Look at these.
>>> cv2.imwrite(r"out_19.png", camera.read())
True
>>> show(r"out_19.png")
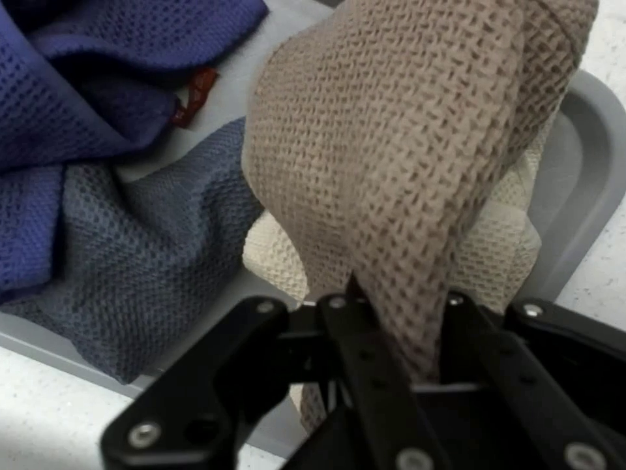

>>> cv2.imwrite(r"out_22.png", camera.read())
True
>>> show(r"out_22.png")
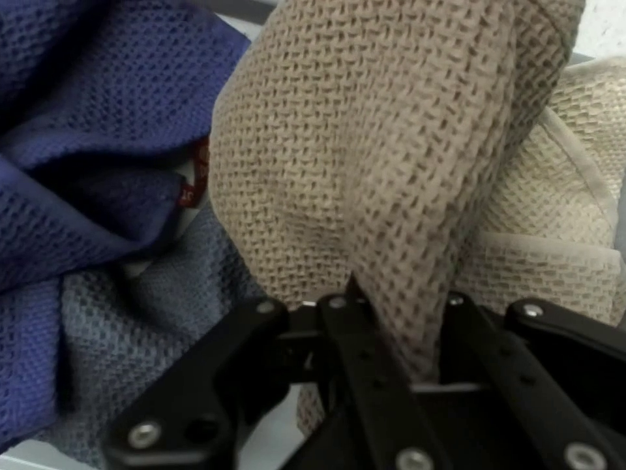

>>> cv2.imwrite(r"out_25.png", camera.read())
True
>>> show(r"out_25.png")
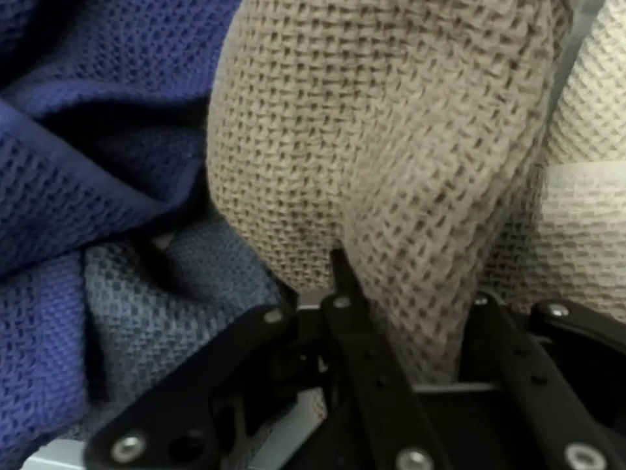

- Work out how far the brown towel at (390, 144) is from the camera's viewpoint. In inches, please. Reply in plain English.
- About 5.0 in from the camera.
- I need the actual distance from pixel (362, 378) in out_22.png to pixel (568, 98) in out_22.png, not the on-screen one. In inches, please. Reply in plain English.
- It's about 6.9 in.
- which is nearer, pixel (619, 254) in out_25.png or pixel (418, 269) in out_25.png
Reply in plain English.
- Pixel (418, 269) in out_25.png is closer.
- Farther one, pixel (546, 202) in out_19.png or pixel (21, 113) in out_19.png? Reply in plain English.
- Looks like pixel (546, 202) in out_19.png.
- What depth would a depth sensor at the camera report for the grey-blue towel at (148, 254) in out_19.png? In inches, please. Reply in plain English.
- The depth is 9.8 in.
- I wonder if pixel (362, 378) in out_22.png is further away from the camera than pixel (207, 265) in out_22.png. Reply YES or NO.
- NO
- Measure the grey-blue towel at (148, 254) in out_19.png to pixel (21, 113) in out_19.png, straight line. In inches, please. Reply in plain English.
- roughly 3.5 in
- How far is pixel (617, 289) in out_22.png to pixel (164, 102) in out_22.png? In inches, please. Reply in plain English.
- approx 9.0 in
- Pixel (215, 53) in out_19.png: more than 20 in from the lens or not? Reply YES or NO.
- NO
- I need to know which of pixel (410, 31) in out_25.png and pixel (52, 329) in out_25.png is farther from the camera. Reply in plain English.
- Pixel (52, 329) in out_25.png is further away.
